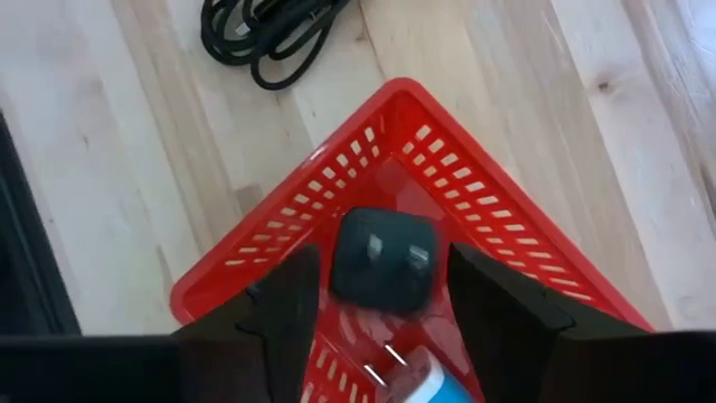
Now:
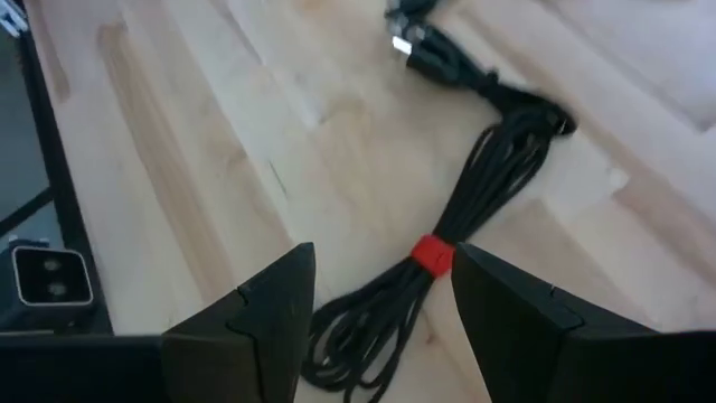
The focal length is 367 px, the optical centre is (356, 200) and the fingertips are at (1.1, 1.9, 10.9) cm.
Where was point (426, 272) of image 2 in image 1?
out of view
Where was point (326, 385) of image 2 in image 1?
[228, 59]
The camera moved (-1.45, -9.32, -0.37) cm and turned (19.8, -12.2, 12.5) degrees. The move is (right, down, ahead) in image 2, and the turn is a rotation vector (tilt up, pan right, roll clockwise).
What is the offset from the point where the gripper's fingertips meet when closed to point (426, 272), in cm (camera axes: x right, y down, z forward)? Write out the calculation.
Same point in image 1: out of view, so can't triangulate
Depth by eye ≈ 18.8 cm
Right of the camera = (x − centre x) × depth ÷ focal length = (426 − 356) × 18.8 ÷ 367 = 3.6 cm
Down from the camera = (y − centre y) × depth ÷ focal length = (272 − 200) × 18.8 ÷ 367 = 3.7 cm
Offset = (right, down, depth) − fingertips = (3.6, 3.7, 18.8) − (1.1, 1.9, 10.9) = (2.5, 1.8, 7.9) cm
Would closing now pinch that exact spot? no
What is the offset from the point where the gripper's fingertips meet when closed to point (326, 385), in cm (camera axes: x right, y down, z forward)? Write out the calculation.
Same point in image 1: (228, 59)
Lens distortion: small
Corrected for the turn = (228, 59) rotated by (-19.8, 12.2, -12.5) degrees = (304, 214)
Shift in y = 214 − 385 = -171 px
Pixels from centre = 214 − 200 = 14 px
Depth = (focal length × move down − pixels from centre × move ahead) ÷ shift = (367 × (-9.32) − 14 × (-0.37)) ÷ (-171) = (-3420.44 − (-5.18)) ÷ (-171) = -3415.26 ÷ (-171) = 20.0 cm
Right of the camera = (x − centre x) × depth ÷ focal length = (326 − 356) × 20.0 ÷ 367 = -1.6 cm
Down from the camera = (y − centre y) × depth ÷ focal length = (385 − 200) × 20.0 ÷ 367 = 10.1 cm
Offset = (right, down, depth) − fingertips = (-1.6, 10.1, 20.0) − (1.1, 1.9, 10.9) = (-2.7, 8.2, 9.1) cm
Would closing now pinch that exact spot? no
